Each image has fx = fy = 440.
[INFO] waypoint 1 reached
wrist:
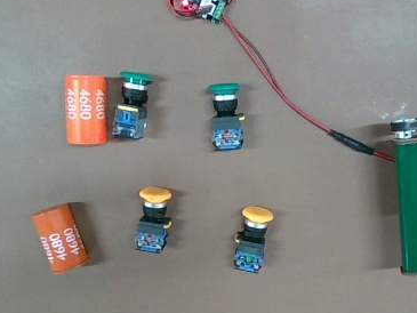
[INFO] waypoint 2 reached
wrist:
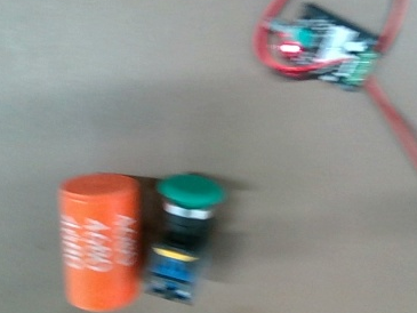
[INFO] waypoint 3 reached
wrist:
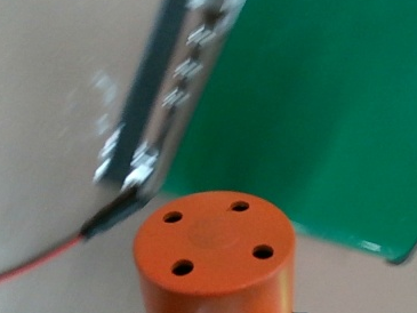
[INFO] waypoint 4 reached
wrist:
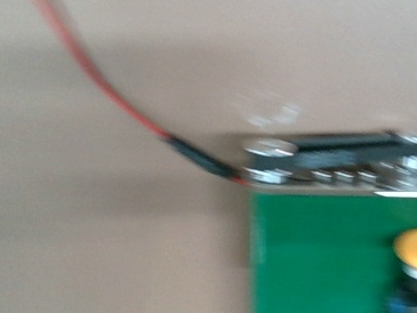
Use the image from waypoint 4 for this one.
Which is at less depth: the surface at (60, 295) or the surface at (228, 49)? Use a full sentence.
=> Of the surface at (60, 295) and the surface at (228, 49), the lower depth value goes to the surface at (228, 49).
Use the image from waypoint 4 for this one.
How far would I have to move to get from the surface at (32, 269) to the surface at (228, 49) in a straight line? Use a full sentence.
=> Taking depth into account, the surface at (32, 269) and the surface at (228, 49) are 25.0cm apart.
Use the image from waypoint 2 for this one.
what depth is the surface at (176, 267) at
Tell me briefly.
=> Measured from the camera, the surface at (176, 267) is 28.3cm away.
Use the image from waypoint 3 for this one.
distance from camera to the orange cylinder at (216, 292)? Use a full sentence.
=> The orange cylinder at (216, 292) has a depth from the camera of 10.5cm.
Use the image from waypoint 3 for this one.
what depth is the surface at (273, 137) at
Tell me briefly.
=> The depth of the surface at (273, 137) is 20.4cm.
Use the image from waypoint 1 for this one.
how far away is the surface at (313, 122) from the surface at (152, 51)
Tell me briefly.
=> Straight-line distance, the surface at (152, 51) to the surface at (313, 122): 21.6cm.
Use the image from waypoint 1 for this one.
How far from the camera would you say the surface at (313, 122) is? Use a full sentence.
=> Relative to the camera, the surface at (313, 122) sits at a depth of 53.9cm.
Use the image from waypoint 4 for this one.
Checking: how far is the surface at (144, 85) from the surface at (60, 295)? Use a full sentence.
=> The surface at (60, 295) lies at a distance from the surface at (144, 85) of about 20.3cm.
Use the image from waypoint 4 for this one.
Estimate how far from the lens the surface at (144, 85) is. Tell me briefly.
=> The surface at (144, 85) appears at a camera distance of 32.7cm.
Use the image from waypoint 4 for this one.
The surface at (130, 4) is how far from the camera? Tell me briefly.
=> The surface at (130, 4) sits 30.9cm from the camera.
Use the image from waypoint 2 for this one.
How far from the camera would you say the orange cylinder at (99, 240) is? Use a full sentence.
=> Relative to the camera, the orange cylinder at (99, 240) sits at a depth of 28.0cm.
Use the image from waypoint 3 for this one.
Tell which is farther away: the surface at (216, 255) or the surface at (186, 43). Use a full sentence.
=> Of the two, the surface at (216, 255) and the surface at (186, 43), the farther is the surface at (186, 43).
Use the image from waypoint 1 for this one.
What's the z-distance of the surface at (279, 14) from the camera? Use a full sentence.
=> The estimated depth of the surface at (279, 14) from the camera is 52.6cm.
